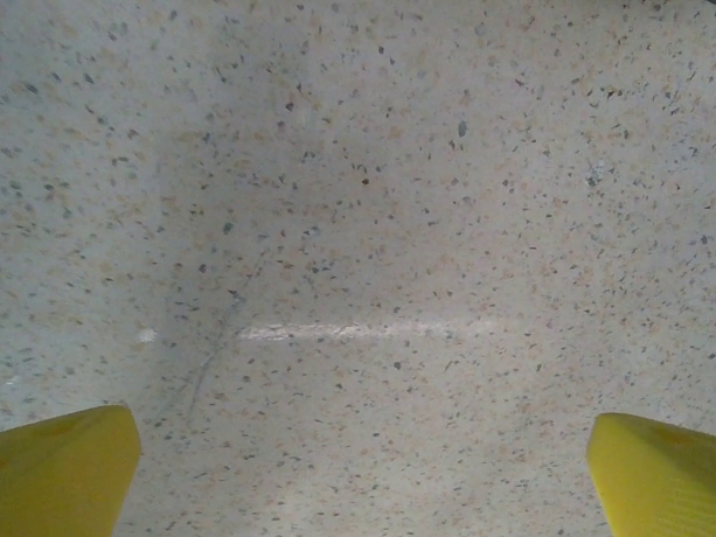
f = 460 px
Find the real distance, not the image one, between the point at (x=645, y=93) and the point at (x=417, y=399). Use millimetres. No need to be exact.
=> 162 mm
Say the depth of the point at (x=417, y=399). Use millimetres. No need to be exact.
=> 217 mm
Please tell me the depth of the point at (x=44, y=111) as seen from the camera. Use millimetres. No need to be exact.
=> 143 mm
What's the camera's distance to the point at (x=190, y=346) in millimetres? No need to be exact.
=> 184 mm
Is the point at (x=147, y=426) less than 90 mm out from the lens? (yes/no)
=> no
Tell me how far into the scene the point at (x=645, y=93) sits, measured from the camera. Use millimetres. No need to be exact.
=> 179 mm
Depth estimate for the point at (x=658, y=351), please. Use millimetres. No need to be exact.
=> 236 mm
